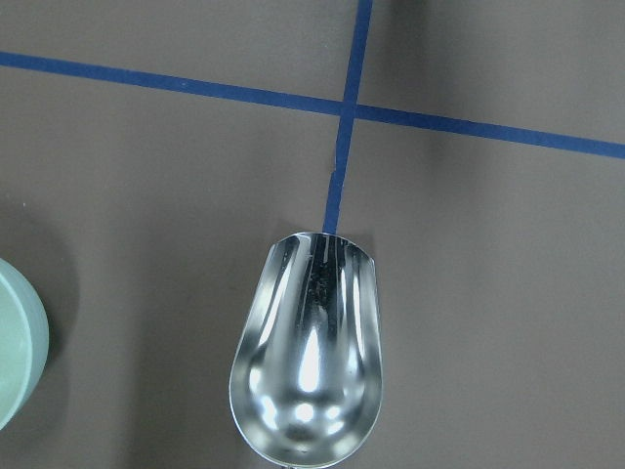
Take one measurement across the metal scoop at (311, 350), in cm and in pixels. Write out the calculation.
Actual size ≈ 9.6 cm
Edges: (237, 350), (380, 350)
Size in the image = 380 − 237 = 143 px
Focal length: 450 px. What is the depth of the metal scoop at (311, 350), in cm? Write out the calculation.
Depth = focal length × actual size / size in the image = 450 × 9.6 / 143 = 30.2 cm
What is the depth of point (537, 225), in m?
0.323
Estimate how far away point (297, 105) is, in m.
0.321
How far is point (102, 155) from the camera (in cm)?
32.4
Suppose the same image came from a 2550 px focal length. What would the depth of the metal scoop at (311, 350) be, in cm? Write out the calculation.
Depth = focal length × actual size / size in the image = 2550 × 9.6 / 143 = 171.2 cm
